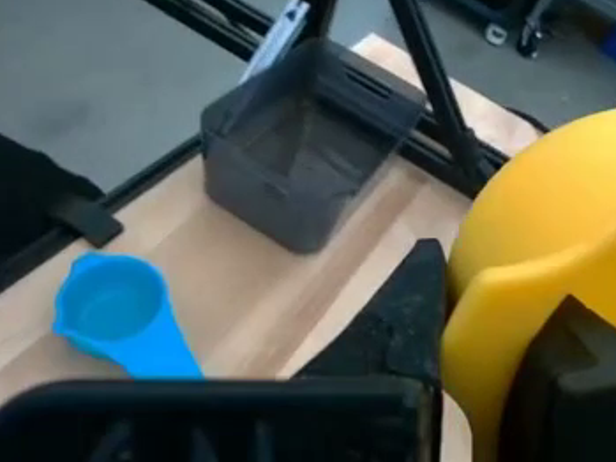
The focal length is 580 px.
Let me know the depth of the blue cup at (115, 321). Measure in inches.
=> The depth is 15.7 in.
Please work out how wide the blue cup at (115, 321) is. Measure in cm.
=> About 6.5 cm, judging by the image.
